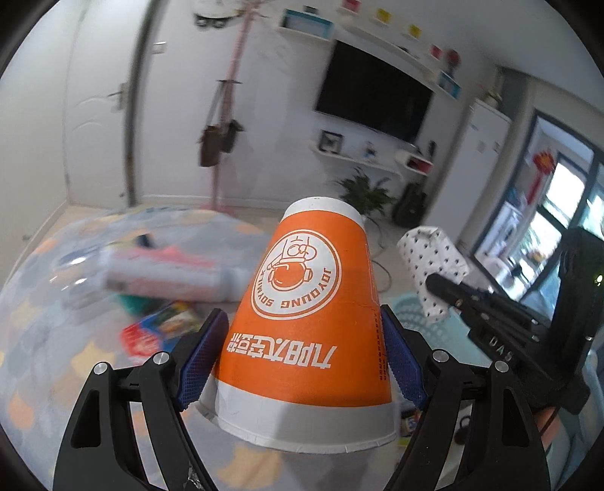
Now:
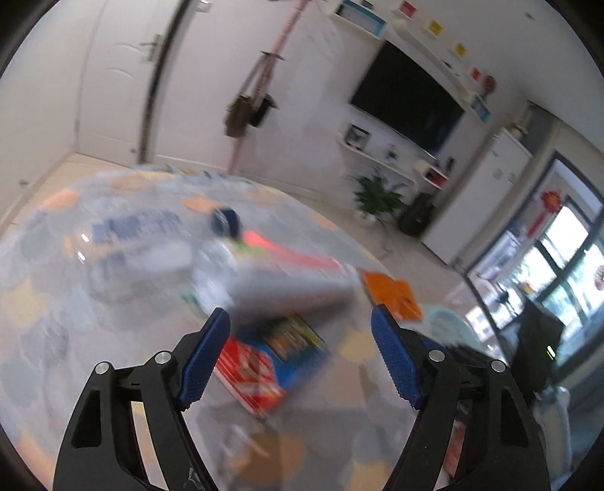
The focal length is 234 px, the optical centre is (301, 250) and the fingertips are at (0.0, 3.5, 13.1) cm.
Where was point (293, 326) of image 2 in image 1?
[184, 313]
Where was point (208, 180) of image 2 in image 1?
[150, 214]
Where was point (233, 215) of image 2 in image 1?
[145, 237]
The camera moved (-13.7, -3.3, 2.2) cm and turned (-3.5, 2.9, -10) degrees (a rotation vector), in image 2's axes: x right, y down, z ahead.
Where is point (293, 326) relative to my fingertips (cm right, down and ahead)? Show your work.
Same point in image 1: (184, 313)
Lens distortion: too large to triangulate
Depth ≈ 19.0 cm
Right of the camera ≈ -0.7 cm
Down from the camera ≈ 6.4 cm
From the fingertips = (right, down, depth) - fingertips = (-0.7, 6.4, 19.0) - (0.0, 3.5, 13.1) = (-0.7, 2.9, 5.9) cm
If I closed now, would that point be between the fingertips? no
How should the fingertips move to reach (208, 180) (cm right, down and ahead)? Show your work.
Same point in image 1: (150, 214)
Lens distortion: too large to triangulate
Depth ≈ 30.5 cm
Right of the camera ≈ -13.3 cm
Down from the camera ≈ -10.0 cm
From the fingertips = (right, down, depth) - fingertips = (-13.3, -10.0, 30.5) - (0.0, 3.5, 13.1) = (-13.3, -13.5, 17.4) cm
If I closed now, would that point be between the fingertips? no
